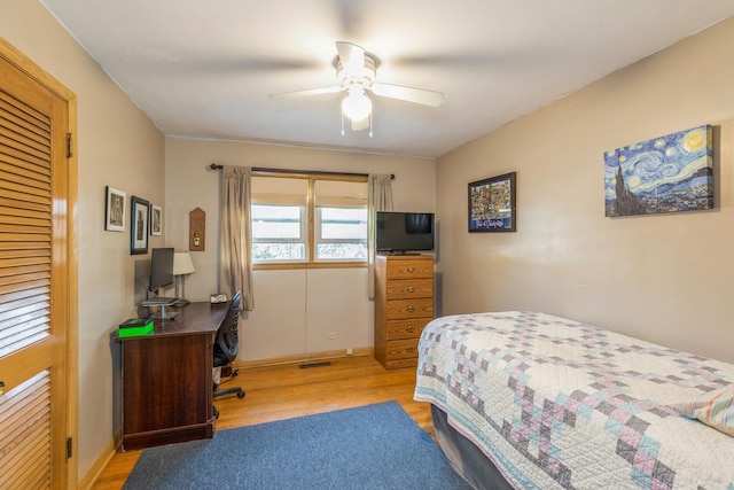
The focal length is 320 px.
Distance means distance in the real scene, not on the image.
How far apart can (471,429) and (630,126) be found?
6.72 ft

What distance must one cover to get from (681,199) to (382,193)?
2710mm

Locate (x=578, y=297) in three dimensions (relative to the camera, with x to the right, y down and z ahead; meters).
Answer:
(1.54, 0.38, 2.34)

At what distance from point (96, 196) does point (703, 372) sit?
3235 mm

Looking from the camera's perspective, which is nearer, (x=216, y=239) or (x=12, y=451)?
(x=12, y=451)

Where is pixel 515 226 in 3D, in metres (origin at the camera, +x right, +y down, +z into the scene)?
(1.35, -0.17, 2.92)

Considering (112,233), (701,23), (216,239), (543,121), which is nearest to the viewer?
(701,23)

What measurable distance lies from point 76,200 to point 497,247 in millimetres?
3173

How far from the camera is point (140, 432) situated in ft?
7.22

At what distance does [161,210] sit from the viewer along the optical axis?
10.4 feet

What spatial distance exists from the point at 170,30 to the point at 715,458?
2729mm

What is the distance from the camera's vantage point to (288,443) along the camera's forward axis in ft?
7.36

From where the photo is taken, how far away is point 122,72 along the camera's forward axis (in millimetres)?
2100

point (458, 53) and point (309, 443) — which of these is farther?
point (309, 443)

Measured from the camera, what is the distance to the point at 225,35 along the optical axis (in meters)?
1.71

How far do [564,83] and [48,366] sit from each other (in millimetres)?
3402

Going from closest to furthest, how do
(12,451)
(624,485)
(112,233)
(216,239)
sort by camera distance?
(624,485) < (12,451) < (112,233) < (216,239)

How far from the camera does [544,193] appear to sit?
8.66ft

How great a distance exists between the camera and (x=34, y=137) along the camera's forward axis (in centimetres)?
141

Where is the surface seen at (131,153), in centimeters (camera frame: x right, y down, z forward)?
(-181, -70, 247)

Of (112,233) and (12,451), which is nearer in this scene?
(12,451)

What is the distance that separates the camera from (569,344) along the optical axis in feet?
5.90

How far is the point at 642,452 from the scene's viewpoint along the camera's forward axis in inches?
39.0
